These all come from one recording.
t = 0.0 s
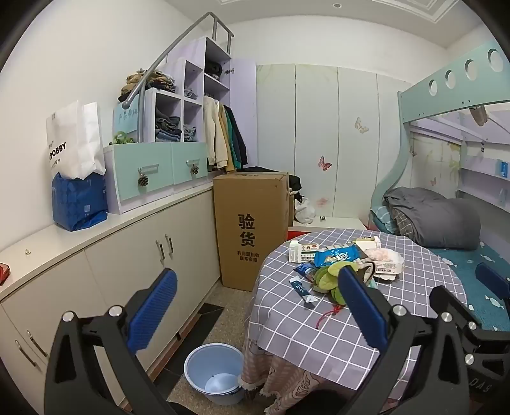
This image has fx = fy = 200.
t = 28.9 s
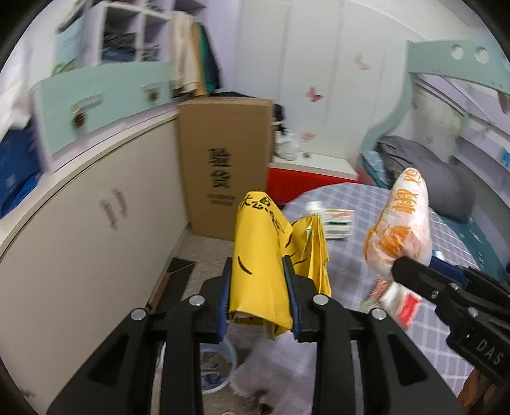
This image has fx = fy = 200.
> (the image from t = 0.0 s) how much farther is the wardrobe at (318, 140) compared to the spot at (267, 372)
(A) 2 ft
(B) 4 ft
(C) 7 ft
B
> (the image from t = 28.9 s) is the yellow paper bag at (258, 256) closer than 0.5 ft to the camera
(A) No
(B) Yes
B
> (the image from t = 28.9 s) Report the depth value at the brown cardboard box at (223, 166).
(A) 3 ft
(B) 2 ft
A
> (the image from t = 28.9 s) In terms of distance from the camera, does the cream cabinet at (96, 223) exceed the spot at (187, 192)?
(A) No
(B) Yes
A
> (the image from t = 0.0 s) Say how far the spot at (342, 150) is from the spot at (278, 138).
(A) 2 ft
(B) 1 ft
A
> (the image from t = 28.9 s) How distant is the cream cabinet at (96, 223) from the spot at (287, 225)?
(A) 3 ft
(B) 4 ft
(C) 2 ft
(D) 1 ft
C
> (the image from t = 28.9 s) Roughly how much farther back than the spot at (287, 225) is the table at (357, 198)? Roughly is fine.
1 ft.
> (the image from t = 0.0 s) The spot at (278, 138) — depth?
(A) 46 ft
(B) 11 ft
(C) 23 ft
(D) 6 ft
D
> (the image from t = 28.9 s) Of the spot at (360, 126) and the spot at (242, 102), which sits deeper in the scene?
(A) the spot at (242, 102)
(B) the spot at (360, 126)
B
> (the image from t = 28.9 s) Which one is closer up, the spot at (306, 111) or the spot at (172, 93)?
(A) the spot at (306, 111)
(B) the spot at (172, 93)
B
